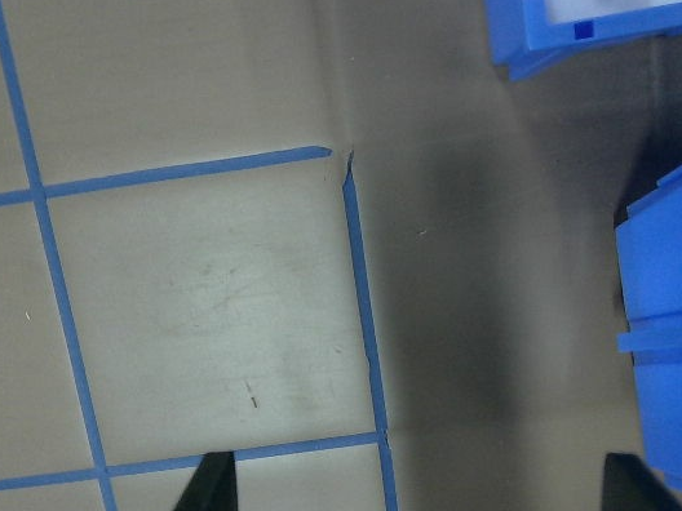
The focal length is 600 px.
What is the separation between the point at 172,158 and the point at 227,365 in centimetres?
17.0

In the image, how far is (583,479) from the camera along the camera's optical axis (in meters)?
0.48

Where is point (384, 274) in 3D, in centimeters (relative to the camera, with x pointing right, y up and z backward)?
(3.4, -1.5, -46.8)

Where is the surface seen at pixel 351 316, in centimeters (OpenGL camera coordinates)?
(0.9, -4.9, -47.4)

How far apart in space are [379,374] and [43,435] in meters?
0.28

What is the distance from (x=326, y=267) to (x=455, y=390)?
0.14 metres

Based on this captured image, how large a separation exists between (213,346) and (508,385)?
0.24 m

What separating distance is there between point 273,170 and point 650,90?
11.32 inches

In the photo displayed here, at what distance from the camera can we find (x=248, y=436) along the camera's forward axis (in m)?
0.49

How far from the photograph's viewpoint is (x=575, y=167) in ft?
1.48

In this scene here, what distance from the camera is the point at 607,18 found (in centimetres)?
33.3

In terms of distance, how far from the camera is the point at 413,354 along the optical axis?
476 millimetres

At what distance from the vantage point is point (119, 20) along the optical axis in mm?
451

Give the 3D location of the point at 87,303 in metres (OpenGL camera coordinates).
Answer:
(-0.203, -0.039, -0.483)

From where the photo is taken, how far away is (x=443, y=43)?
1.451ft

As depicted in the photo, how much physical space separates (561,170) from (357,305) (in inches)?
7.37

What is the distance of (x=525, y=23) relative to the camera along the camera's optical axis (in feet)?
1.17

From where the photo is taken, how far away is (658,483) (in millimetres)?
120
